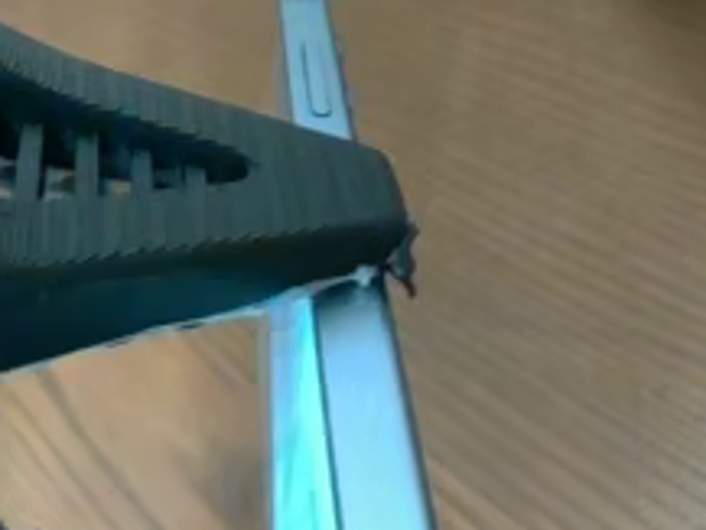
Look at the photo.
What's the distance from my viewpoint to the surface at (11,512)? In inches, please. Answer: About 19.7 inches.
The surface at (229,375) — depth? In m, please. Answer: About 0.380 metres.
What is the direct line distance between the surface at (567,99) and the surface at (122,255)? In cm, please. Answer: About 21.3 centimetres.
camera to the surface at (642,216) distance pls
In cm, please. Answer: About 25.8 centimetres.
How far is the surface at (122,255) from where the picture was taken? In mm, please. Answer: About 81 millimetres.
